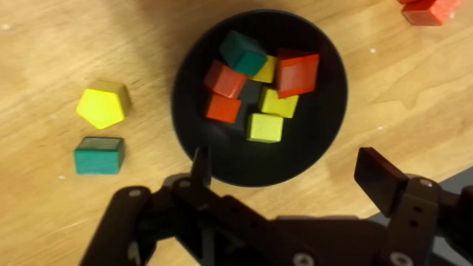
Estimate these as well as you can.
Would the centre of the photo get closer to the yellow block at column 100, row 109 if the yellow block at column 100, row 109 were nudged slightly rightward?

yes

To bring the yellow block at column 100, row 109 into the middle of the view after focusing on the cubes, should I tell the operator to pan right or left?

left

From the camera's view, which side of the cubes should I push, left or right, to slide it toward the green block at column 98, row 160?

right

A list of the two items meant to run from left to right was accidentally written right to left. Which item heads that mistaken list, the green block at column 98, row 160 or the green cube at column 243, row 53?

the green cube

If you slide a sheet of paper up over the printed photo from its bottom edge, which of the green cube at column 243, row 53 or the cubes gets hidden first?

the cubes

